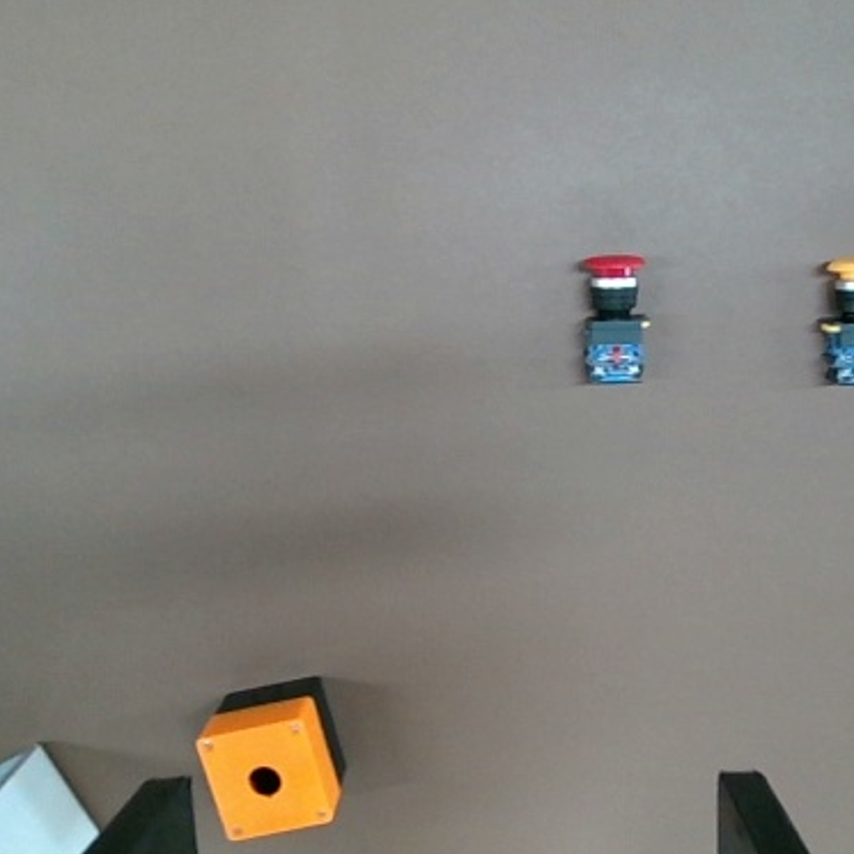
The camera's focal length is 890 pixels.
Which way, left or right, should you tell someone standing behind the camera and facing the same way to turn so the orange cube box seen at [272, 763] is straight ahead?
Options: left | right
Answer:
left
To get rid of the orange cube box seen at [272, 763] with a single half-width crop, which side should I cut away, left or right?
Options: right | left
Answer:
left
